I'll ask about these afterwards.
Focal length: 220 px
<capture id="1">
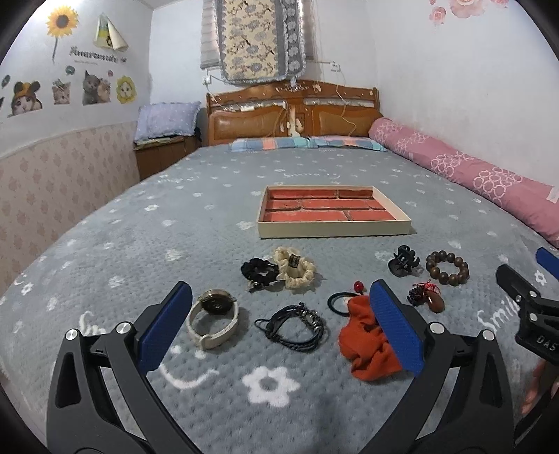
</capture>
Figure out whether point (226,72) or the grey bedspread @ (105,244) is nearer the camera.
The grey bedspread @ (105,244).

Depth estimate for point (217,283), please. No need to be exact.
Roughly 314 mm.

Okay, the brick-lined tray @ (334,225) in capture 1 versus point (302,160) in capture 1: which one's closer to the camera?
The brick-lined tray @ (334,225) in capture 1.

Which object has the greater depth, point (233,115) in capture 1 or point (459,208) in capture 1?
Point (233,115) in capture 1.

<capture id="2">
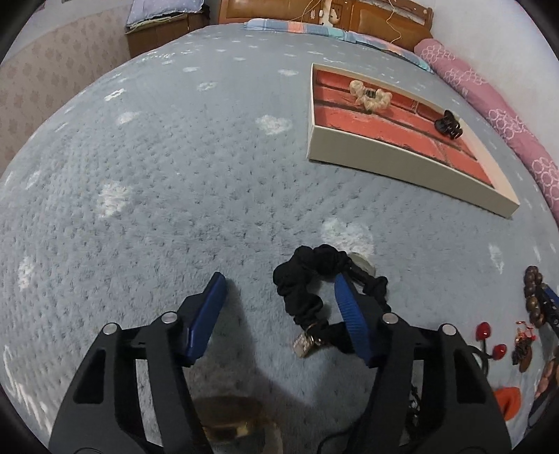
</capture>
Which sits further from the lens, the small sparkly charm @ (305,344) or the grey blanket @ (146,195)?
The grey blanket.

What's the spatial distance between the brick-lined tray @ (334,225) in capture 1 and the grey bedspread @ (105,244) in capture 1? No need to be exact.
Roughly 524 mm.

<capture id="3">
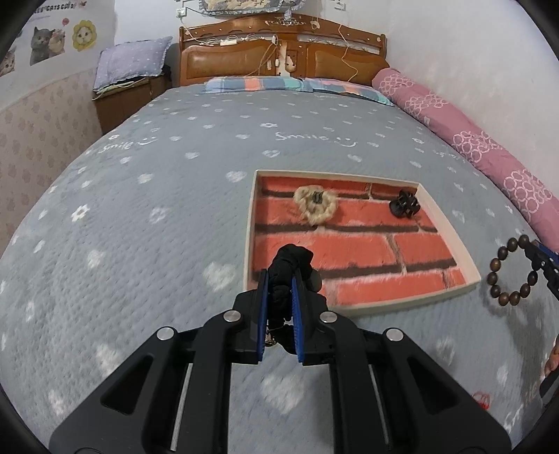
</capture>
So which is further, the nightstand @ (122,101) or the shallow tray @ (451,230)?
The nightstand.

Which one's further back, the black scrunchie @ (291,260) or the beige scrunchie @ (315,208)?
The beige scrunchie.

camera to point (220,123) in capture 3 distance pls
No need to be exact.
Roughly 645 mm.

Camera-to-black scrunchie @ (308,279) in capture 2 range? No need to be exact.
Roughly 111 mm.

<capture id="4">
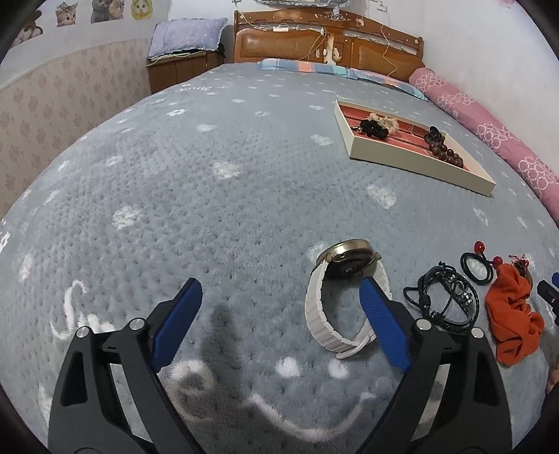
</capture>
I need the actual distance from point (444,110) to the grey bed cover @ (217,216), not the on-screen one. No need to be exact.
Roughly 1627 mm.

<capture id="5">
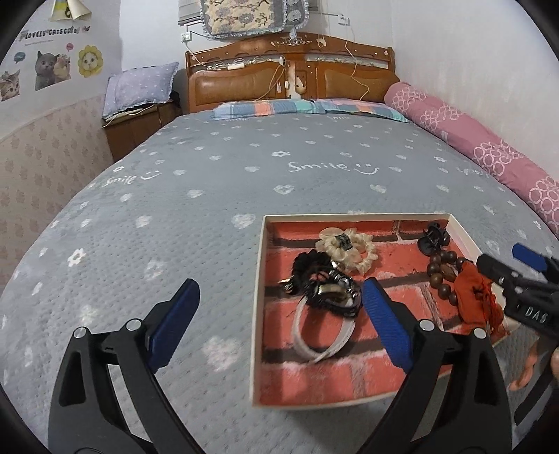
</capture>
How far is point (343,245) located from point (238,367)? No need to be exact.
Roughly 193 mm.

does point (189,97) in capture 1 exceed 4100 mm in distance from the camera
Nope.

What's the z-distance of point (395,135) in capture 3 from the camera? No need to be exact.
Roughly 696 mm.

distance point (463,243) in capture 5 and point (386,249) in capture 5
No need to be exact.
Roughly 153 mm.

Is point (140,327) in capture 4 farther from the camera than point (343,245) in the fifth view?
Nope.

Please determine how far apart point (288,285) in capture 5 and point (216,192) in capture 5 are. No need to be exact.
Roughly 278 mm.

